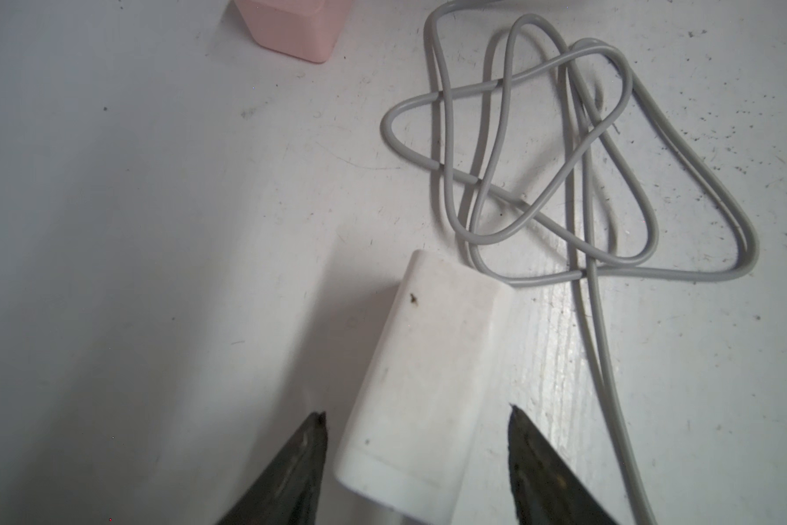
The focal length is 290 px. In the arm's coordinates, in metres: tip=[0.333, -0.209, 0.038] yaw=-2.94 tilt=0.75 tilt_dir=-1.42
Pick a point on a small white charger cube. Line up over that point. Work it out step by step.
Small white charger cube: at (403, 449)
Spot straight below the gripper: (412, 423)
Gap right in the picture ≈ -0.003 m
Gap up in the picture ≈ -0.001 m
Picture right, in the arm's axes = (cos(yaw), sin(yaw)) = (cos(-2.94), sin(-2.94)) = (-0.980, -0.200)
Picture up, in the arm's axes = (-sin(yaw), cos(yaw)) = (0.200, -0.980)
Move = gap right · picture right + gap up · picture up = -0.003 · (-0.980, -0.200) + (-0.001) · (0.200, -0.980) = (0.003, 0.002) m
Goal = tip + move = (0.333, -0.209) + (0.003, 0.002) = (0.336, -0.207) m
Distance to move = √(0.003² + 0.002²) = 0.004 m
Already lined up (within 0.02 m)? 0.004 < 0.02, so yes
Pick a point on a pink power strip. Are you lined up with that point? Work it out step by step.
Pink power strip: at (296, 28)
Spot straight below the gripper: (412, 423)
Gap right in the picture ≈ -0.054 m
Gap up in the picture ≈ 0.155 m
Picture right, in the arm's axes = (cos(yaw), sin(yaw)) = (cos(-2.94), sin(-2.94)) = (-0.980, -0.200)
Picture up, in the arm's axes = (-sin(yaw), cos(yaw)) = (0.200, -0.980)
Move = gap right · picture right + gap up · picture up = -0.054 · (-0.980, -0.200) + 0.155 · (0.200, -0.980) = (0.084, -0.141) m
Goal = tip + move = (0.333, -0.209) + (0.084, -0.141) = (0.417, -0.350) m
Distance to move = √(0.084² + (-0.141)²) = 0.164 m
Lined up (within 0.02 m)? 0.164 ≥ 0.02, so no
